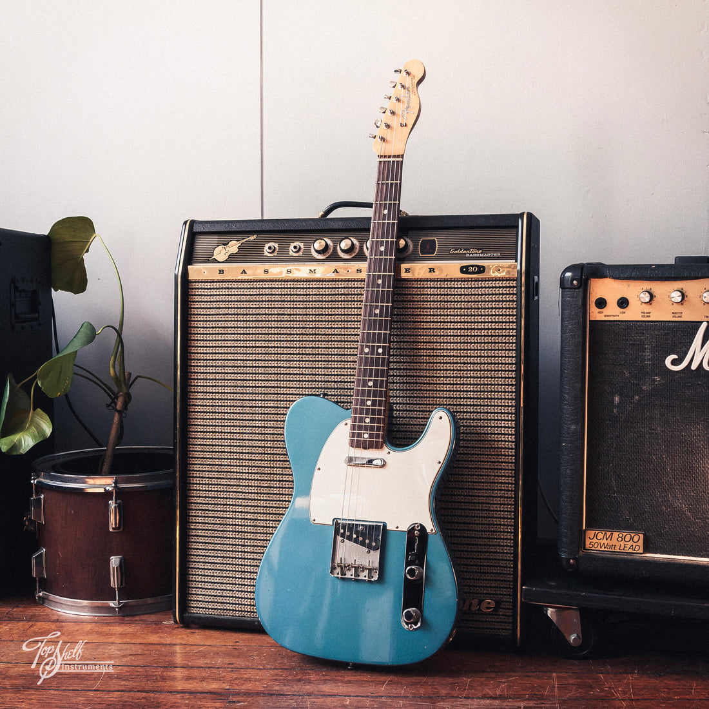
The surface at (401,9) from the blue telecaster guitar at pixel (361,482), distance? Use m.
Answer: roughly 1.02 m
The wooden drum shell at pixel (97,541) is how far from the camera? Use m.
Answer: roughly 1.80 m
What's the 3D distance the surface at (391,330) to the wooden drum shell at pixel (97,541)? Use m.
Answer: roughly 0.65 m
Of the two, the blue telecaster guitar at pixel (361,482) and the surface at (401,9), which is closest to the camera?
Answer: the blue telecaster guitar at pixel (361,482)
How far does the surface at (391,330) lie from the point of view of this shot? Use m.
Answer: roughly 1.72 m
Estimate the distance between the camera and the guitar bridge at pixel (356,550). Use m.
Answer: roughly 1.61 m
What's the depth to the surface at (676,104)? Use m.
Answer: roughly 1.98 m
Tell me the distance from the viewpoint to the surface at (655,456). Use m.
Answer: roughly 1.59 m
